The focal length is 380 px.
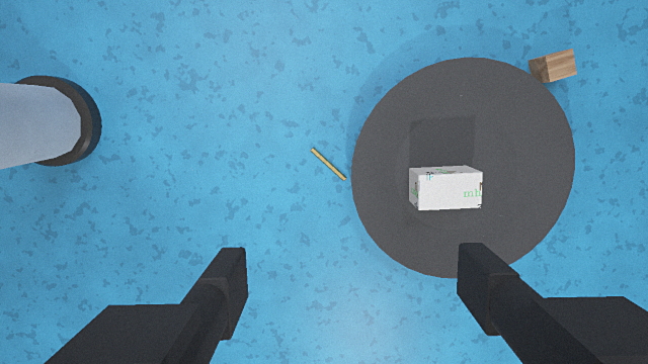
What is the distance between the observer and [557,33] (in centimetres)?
38.3

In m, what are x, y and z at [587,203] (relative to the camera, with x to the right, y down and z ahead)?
(0.292, 0.024, 0.419)

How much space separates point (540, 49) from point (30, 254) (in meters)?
0.588

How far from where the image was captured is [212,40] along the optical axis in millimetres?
379

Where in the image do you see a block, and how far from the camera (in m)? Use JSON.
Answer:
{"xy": [553, 66], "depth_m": 0.359}

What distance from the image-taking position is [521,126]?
1.287 ft

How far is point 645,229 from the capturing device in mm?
426

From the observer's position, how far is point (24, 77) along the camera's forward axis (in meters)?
0.383

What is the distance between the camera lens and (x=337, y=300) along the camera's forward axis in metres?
0.438

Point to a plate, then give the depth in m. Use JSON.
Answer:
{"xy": [471, 132], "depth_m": 0.397}

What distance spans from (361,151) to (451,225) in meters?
0.134

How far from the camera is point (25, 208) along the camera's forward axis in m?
0.410

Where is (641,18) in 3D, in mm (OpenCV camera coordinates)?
(320, -165, 381)

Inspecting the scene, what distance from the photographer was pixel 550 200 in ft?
1.307

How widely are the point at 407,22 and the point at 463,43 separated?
61mm

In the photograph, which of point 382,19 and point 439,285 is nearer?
point 382,19

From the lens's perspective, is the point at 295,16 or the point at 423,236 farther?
the point at 423,236

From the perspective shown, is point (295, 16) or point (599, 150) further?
point (599, 150)

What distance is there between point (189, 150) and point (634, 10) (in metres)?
0.474

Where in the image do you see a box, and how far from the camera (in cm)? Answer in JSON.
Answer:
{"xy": [444, 187], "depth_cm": 36.5}
